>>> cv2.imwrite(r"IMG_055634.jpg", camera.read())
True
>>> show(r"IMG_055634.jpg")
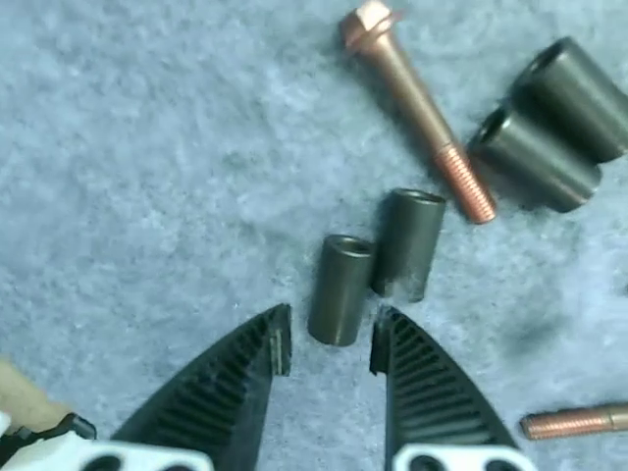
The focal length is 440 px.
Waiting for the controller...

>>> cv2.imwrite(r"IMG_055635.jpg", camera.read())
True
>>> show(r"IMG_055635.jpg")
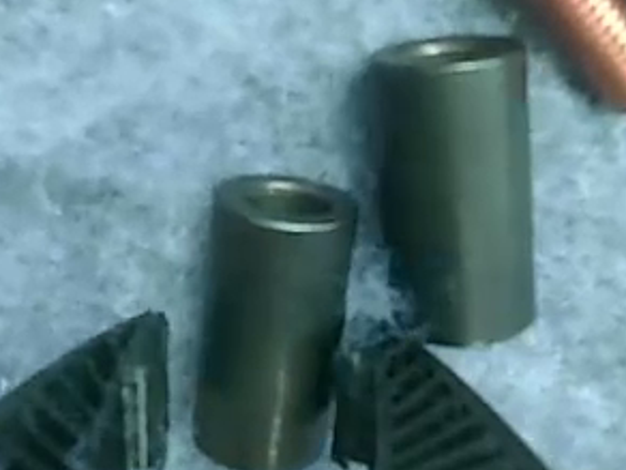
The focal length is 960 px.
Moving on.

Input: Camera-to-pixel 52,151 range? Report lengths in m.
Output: 0.122 m
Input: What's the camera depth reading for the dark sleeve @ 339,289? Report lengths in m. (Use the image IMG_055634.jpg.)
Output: 0.141 m
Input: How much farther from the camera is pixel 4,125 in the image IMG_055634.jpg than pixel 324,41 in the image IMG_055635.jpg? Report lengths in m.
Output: 0.027 m
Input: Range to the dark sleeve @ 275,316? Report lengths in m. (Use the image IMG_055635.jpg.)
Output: 0.115 m
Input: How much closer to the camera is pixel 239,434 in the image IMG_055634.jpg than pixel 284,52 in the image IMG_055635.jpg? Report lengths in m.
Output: 0.033 m
